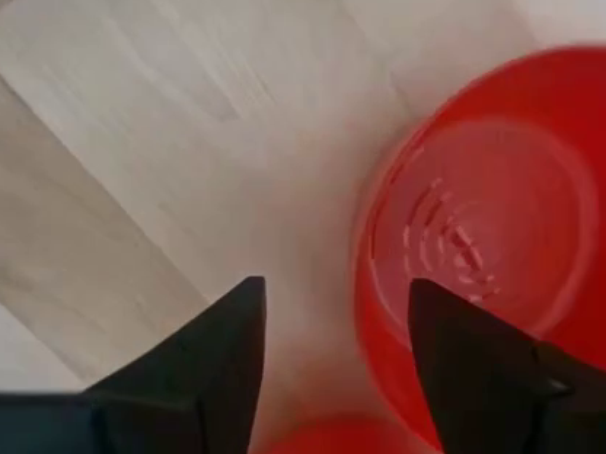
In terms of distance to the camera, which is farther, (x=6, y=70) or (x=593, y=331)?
(x=593, y=331)

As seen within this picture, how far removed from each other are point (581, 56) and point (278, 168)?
9.5cm

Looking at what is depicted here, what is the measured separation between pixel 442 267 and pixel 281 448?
8.3 centimetres

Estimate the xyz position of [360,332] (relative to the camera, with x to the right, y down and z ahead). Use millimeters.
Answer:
(19, 36, 159)

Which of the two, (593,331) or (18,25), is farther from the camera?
(593,331)

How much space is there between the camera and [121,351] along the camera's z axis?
0.487 feet

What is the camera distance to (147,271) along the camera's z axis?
0.15 meters

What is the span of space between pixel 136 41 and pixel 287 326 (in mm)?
100

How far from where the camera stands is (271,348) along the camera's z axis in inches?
6.21

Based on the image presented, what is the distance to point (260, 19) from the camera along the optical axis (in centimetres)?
14.2

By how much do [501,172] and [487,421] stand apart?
0.10 m

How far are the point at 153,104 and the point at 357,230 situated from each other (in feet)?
0.25

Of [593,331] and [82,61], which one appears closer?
[82,61]

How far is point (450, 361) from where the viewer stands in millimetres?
88

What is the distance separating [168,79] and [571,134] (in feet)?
0.43

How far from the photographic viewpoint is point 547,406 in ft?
0.20

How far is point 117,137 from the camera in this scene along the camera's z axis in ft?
0.46

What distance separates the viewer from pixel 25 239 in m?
0.14

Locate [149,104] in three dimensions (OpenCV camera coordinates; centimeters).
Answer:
(-4.6, -3.7, 14.0)

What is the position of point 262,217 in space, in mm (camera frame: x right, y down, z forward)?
(-13, -3, 151)

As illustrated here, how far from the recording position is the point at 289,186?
151 millimetres
